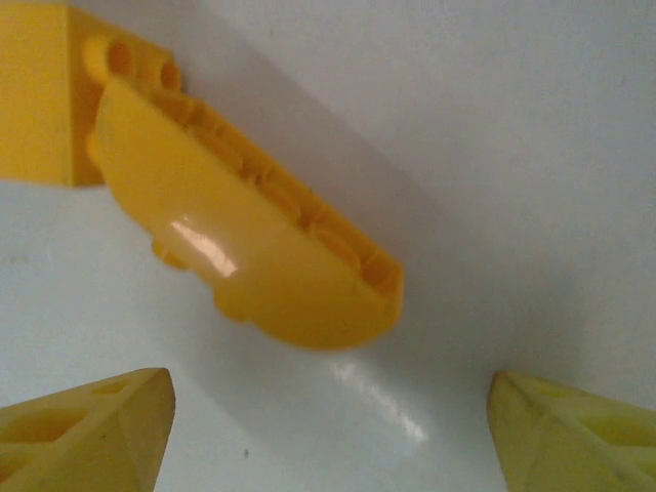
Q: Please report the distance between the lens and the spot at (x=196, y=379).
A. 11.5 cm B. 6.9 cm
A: A
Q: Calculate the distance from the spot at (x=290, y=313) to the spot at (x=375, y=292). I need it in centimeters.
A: 1.5 cm
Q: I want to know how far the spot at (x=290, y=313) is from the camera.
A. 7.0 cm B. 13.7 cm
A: A
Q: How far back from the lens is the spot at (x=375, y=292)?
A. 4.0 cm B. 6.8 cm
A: B
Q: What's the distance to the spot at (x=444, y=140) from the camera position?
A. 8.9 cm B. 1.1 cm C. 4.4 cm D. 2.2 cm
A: A
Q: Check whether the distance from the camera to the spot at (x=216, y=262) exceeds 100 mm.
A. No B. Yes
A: A
